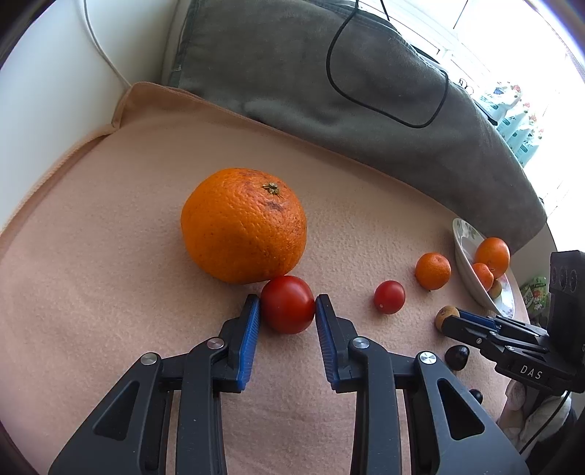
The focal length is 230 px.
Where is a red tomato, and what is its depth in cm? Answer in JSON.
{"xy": [288, 304], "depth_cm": 11.0}
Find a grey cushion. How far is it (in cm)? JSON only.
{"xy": [274, 67], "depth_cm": 20.5}
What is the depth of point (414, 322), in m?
0.158
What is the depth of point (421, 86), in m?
0.187
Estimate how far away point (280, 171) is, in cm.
21.6
